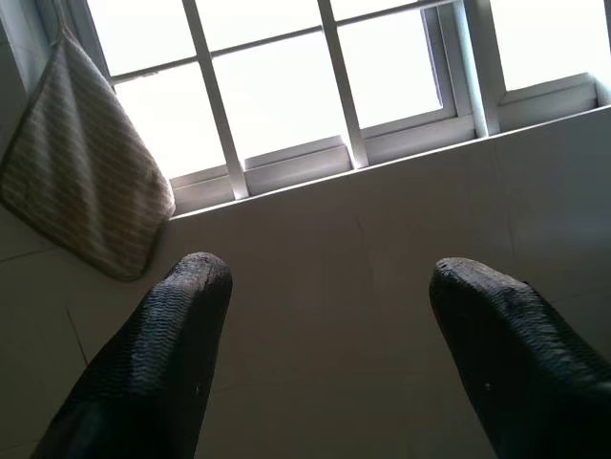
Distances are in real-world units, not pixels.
| straight-line distance the spot at 401,98 to the spot at 183,90 | 30.8 centimeters. |
| Euclidean the spot at 97,224–the spot at 105,224 | 0.8 centimeters. |
| lens-to-spot at 168,250 distance | 47.1 centimeters. |
